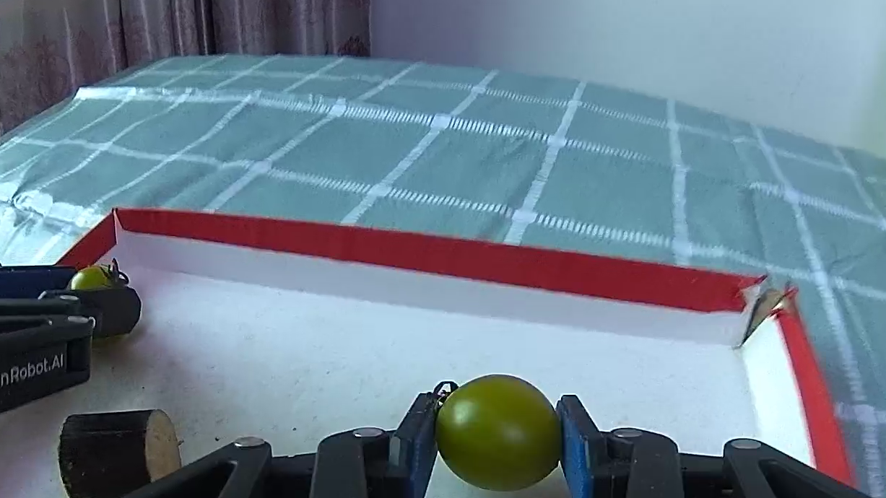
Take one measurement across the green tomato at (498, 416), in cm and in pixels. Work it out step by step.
Real size ≈ 2.8 cm
Endpoints: (498, 374), (498, 490)
Size in the image = 490 − 374 = 116 px
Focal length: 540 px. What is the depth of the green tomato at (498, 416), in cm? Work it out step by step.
Distance = focal length × real size / size in the image = 540 × 2.8 / 116 = 13.0 cm
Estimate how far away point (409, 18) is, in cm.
115.0
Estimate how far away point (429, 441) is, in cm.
11.5
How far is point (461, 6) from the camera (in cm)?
107.5
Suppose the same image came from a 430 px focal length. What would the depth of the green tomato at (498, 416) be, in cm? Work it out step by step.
Distance = focal length × real size / size in the image = 430 × 2.8 / 116 = 10.4 cm
